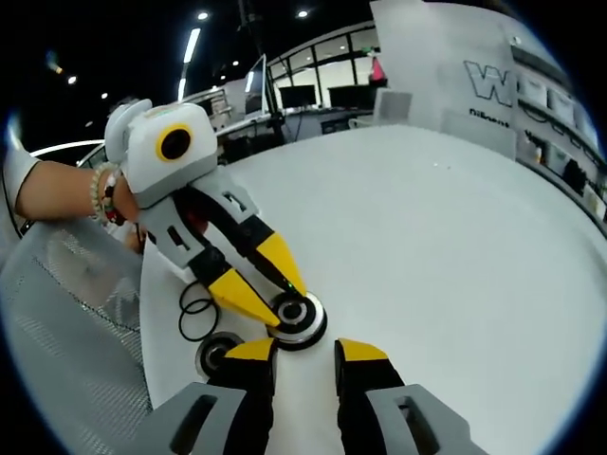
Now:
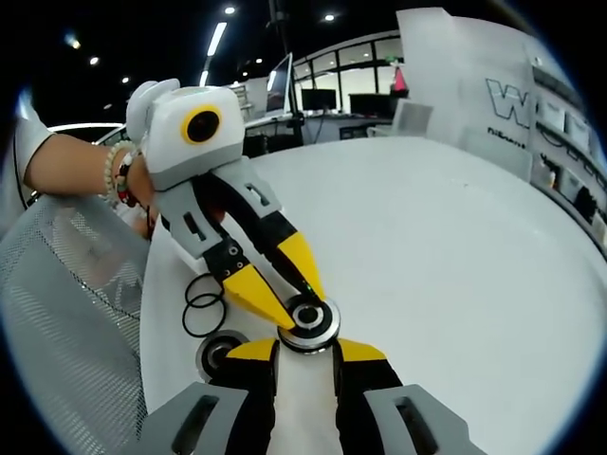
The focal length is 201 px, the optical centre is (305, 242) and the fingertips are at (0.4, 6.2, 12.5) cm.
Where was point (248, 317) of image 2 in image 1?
[239, 318]
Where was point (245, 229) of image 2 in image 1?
[227, 236]
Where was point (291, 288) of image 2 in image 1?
[275, 287]
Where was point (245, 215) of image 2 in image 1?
[225, 222]
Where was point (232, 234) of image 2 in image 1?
[214, 242]
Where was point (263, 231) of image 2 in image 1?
[243, 236]
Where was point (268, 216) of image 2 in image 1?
[246, 221]
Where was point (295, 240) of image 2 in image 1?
[273, 241]
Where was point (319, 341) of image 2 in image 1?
[305, 335]
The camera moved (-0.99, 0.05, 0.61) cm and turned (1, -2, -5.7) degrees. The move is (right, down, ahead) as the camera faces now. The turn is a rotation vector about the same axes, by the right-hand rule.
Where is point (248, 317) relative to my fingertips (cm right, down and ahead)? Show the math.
Same point in image 1: (239, 318)
Lens distortion: small
Corrected for the turn = (239, 318) rotated by (-1, 2, 5.7) degrees = (239, 315)
Parallax in x = 239 − 248 = -9 px, too small to triangulate
Depth ≈ 14.7 cm
Right of the camera ≈ -4.6 cm
Down from the camera ≈ 5.9 cm
From the fingertips = (right, down, depth) − fingertips = (-4.6, 5.9, 14.7) − (0.4, 6.2, 12.5) = (-5.0, -0.3, 2.2) cm
Is that point where the fingertips would close? no
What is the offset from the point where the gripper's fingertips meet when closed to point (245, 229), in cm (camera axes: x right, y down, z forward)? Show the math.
Same point in image 1: (227, 236)
Lens distortion: small
Corrected for the turn = (227, 236) rotated by (-1, 2, 5.7) degrees = (236, 232)
Parallax in x = 236 − 245 = -9 px, too small to triangulate
Depth ≈ 15.4 cm
Right of the camera ≈ -4.8 cm
Down from the camera ≈ -1.0 cm
From the fingertips = (right, down, depth) − fingertips = (-4.8, -1.0, 15.4) − (0.4, 6.2, 12.5) = (-5.2, -7.2, 2.9) cm
Is that point where the fingertips would close? no
